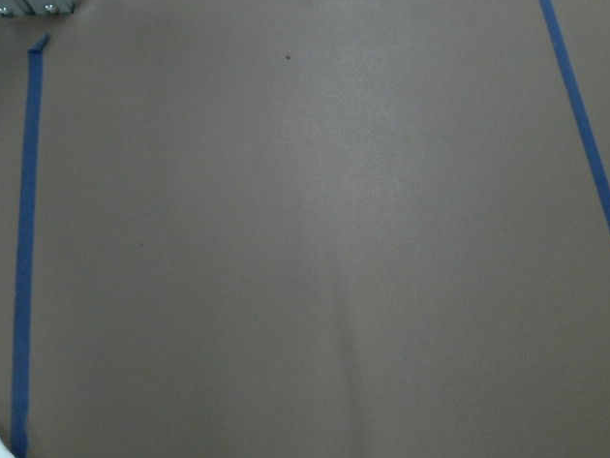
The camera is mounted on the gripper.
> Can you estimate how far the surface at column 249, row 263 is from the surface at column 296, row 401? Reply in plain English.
I'd say 9.0 cm.
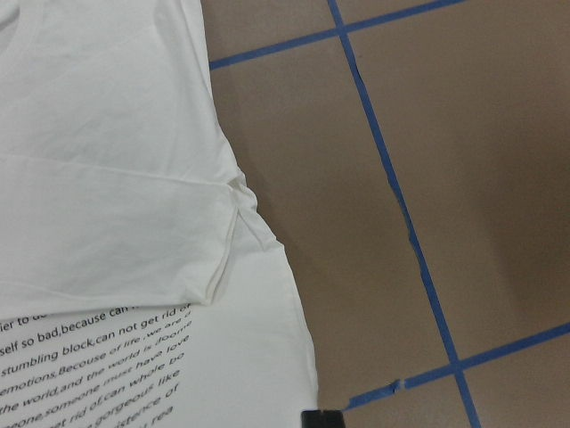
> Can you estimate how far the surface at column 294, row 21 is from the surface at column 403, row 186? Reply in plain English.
I'd say 23.3 cm.
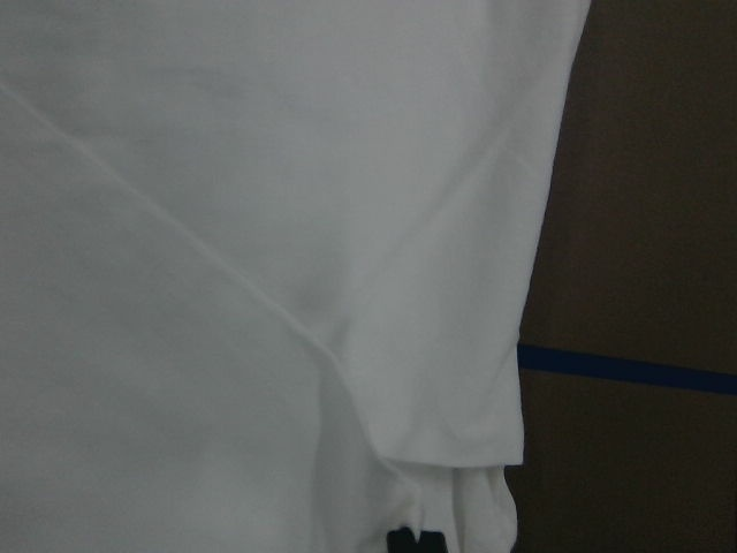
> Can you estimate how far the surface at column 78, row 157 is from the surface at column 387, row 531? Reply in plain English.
I'd say 15.9 cm.
